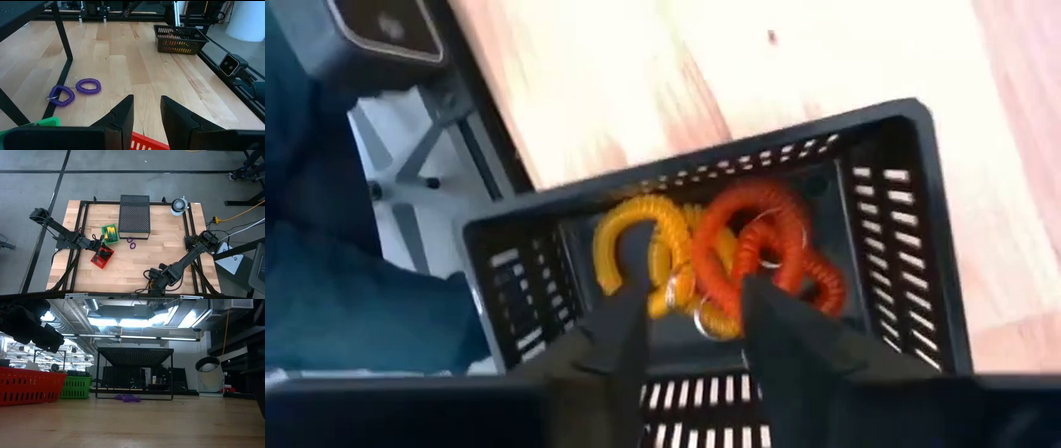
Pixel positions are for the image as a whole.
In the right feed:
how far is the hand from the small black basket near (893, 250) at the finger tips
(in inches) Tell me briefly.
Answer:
3.0 inches from the fingertips.
